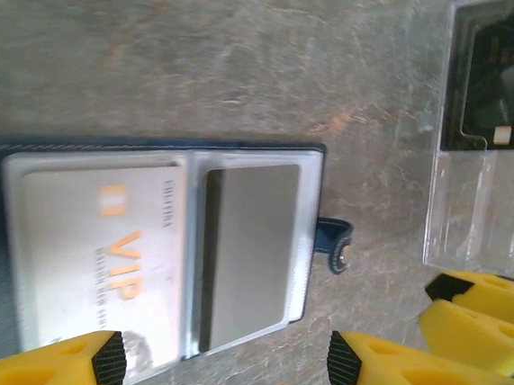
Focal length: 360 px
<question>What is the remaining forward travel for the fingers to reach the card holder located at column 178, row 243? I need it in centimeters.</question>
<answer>approximately 5.3cm</answer>
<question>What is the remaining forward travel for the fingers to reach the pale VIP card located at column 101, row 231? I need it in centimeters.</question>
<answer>approximately 3.7cm</answer>
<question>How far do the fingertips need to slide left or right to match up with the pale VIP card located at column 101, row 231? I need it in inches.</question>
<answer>1.7in left</answer>
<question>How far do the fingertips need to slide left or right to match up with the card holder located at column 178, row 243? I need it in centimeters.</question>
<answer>1.9cm left</answer>
